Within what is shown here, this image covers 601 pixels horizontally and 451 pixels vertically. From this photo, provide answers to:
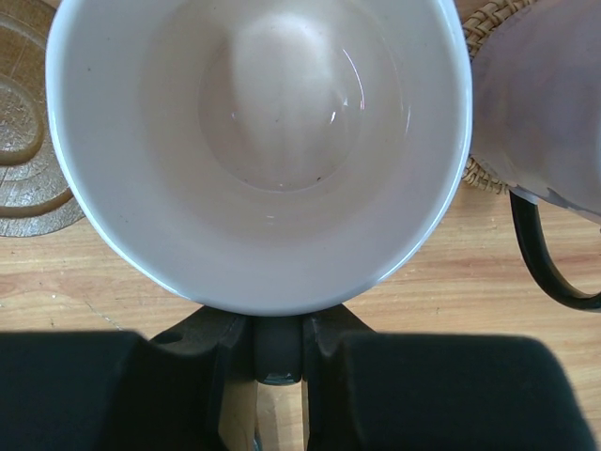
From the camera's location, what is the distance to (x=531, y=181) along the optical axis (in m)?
0.137

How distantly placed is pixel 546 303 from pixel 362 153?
180mm

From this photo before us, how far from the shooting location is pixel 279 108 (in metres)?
0.143

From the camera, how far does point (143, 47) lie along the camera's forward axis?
3.71 inches

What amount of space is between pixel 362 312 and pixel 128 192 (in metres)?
0.161

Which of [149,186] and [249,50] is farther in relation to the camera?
[249,50]

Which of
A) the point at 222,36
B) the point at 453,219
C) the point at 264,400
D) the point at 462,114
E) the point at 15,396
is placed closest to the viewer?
the point at 15,396

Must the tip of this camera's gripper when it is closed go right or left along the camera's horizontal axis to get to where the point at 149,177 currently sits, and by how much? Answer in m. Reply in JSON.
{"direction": "left", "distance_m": 0.035}

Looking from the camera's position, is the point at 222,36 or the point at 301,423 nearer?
the point at 222,36

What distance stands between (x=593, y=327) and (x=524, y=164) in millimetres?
172

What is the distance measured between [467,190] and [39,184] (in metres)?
0.216

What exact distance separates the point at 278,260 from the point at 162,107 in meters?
0.058

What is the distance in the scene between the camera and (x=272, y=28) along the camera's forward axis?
13.0cm

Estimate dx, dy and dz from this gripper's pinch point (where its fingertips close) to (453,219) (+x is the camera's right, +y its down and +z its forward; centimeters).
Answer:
(9.3, -2.2, 5.4)

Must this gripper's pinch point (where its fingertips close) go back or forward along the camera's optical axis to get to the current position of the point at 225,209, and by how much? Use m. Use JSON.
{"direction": "back", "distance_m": 0.028}

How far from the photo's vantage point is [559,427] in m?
0.029

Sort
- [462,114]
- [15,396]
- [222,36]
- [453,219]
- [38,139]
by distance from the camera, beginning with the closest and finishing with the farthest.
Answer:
[15,396] < [462,114] < [222,36] < [38,139] < [453,219]

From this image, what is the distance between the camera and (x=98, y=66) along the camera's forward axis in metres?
0.082

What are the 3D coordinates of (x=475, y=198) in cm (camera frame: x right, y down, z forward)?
(9.8, -1.3, 20.0)

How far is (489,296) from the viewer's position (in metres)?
0.220

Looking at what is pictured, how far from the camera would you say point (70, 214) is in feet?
0.579

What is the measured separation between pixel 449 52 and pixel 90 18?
3.02 inches

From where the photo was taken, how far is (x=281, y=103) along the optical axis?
143mm

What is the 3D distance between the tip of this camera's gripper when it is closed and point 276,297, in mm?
56

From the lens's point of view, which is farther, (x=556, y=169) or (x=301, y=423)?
(x=301, y=423)

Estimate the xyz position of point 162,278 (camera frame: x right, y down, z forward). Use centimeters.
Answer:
(-3.2, 1.3, 8.7)

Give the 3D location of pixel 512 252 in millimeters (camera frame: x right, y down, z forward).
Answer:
(126, 17, 212)
